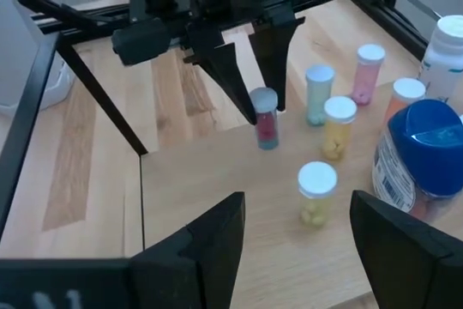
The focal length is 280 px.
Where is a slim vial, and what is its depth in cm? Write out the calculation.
Pixel: (370, 52)
Edges: (363, 104), (372, 44)
Size in pixels = sqrt((372 - 363)^2 + (104 - 44)^2) = 61 px
True size: about 6.4 cm
Distance = focal length * true size / size in pixels = 280 * 6.4 / 61 = 29.4 cm
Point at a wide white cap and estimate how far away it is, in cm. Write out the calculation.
Pixel: (317, 176)
Edges: (298, 179), (336, 179)
Size in pixels = 336 - 298 = 38 px
True size: about 2.5 cm
Distance = focal length * true size / size in pixels = 280 * 2.5 / 38 = 18.4 cm
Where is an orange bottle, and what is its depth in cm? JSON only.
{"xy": [409, 88], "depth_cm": 23.8}
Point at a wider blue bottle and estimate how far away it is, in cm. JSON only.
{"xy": [420, 167], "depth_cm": 17.3}
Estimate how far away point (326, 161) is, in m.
0.274
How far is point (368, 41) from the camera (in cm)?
46.6
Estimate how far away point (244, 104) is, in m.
0.248
